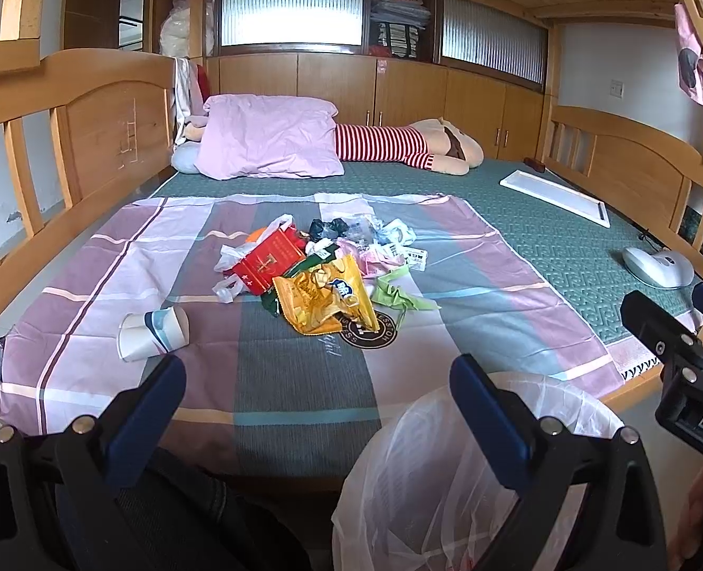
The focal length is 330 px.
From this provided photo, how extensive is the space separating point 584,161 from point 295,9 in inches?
64.70

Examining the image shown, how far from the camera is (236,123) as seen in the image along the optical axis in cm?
95.4

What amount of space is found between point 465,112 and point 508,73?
41.0 centimetres

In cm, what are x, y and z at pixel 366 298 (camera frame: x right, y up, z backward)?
(2.0, -1.8, -43.4)

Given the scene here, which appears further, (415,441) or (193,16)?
(193,16)

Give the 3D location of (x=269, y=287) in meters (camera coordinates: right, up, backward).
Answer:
(-0.114, -0.003, -0.442)

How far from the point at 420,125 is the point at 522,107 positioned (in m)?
0.794

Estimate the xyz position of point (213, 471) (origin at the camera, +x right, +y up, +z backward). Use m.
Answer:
(-0.135, -0.194, -0.271)

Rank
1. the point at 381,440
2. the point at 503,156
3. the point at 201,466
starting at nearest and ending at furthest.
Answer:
1. the point at 381,440
2. the point at 201,466
3. the point at 503,156

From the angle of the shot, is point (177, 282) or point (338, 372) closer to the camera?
point (338, 372)

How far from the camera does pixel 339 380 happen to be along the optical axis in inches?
14.12

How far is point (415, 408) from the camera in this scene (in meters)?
0.256

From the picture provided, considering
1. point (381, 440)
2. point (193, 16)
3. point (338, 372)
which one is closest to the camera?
point (381, 440)

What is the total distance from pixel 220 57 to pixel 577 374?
1.714 meters

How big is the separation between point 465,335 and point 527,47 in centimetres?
187.4

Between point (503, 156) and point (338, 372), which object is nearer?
point (338, 372)

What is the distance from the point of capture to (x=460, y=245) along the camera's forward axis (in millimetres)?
658

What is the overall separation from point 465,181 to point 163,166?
110.5 cm

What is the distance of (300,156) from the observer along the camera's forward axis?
0.966m

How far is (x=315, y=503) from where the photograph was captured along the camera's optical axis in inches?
10.23

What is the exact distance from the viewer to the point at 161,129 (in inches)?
35.24

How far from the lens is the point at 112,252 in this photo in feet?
1.689

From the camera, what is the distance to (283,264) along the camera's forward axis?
0.463 m
